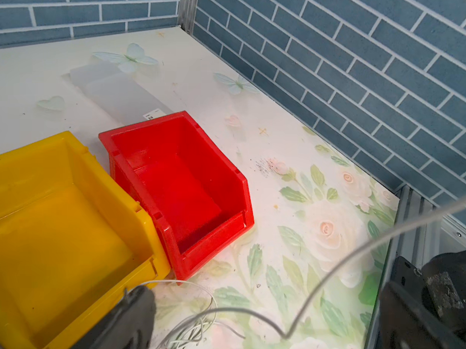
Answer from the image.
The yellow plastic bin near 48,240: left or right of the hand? Left, that's it.
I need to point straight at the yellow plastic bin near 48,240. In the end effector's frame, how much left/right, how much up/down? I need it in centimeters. It's 23 centimeters left and 12 centimeters down.
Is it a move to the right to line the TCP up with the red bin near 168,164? No.
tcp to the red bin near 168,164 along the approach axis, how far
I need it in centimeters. 27 centimeters along the approach axis.
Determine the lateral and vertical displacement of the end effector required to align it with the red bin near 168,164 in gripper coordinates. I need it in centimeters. The gripper should go 15 centimeters left and 11 centimeters down.
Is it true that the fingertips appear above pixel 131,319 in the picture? Yes.
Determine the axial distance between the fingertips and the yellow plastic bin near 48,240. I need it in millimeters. Close to 137 millimeters.
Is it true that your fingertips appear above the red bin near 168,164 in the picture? No.
